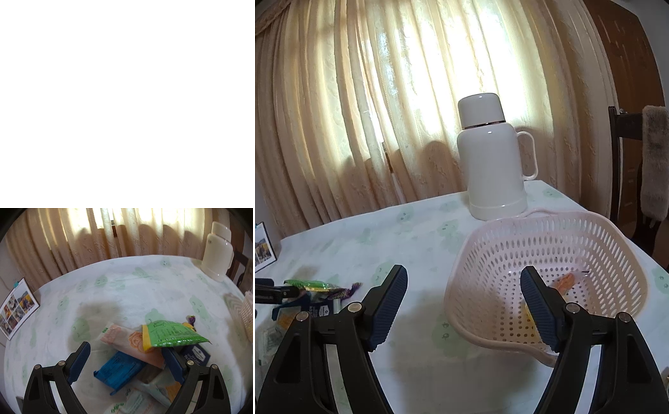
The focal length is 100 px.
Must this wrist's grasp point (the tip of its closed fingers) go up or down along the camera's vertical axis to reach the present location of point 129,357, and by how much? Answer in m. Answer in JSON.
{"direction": "down", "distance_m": 0.022}

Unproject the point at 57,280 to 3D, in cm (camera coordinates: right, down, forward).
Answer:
(-27.8, -14.1, 30.2)

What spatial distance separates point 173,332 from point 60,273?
95.5 cm

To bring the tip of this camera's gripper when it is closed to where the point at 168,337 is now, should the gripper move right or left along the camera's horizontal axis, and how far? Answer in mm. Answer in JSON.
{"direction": "right", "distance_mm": 46}

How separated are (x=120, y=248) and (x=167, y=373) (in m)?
0.856

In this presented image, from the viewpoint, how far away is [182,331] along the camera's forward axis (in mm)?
106

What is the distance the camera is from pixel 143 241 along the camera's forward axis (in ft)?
2.088

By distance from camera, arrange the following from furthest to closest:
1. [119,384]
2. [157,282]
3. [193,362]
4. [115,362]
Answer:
1. [157,282]
2. [115,362]
3. [119,384]
4. [193,362]

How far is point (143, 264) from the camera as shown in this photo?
0.308m

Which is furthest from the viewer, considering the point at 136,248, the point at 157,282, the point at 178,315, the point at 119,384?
the point at 136,248

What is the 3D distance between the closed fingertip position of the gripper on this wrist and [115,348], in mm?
21

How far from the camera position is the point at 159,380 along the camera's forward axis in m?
0.091

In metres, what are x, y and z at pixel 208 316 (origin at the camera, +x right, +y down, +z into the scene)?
(0.191, 0.002, 0.167)

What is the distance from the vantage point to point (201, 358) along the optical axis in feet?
0.355

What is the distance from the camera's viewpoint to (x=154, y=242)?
0.612 metres

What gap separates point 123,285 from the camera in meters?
0.255

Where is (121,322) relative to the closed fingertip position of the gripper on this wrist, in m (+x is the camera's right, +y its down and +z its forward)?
(-0.008, -0.021, 0.057)

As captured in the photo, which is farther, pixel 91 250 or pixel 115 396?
pixel 91 250

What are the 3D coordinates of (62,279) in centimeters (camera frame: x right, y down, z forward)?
(-24.8, -14.0, 30.2)

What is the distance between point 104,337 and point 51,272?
0.903 m

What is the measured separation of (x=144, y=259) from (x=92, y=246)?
1.873ft

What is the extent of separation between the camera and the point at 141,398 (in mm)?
90

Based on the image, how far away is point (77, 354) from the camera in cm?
8.4

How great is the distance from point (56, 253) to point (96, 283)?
0.660m

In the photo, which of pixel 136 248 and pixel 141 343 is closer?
pixel 141 343

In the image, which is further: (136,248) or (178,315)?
(136,248)

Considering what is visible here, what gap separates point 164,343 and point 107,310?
15.1 centimetres
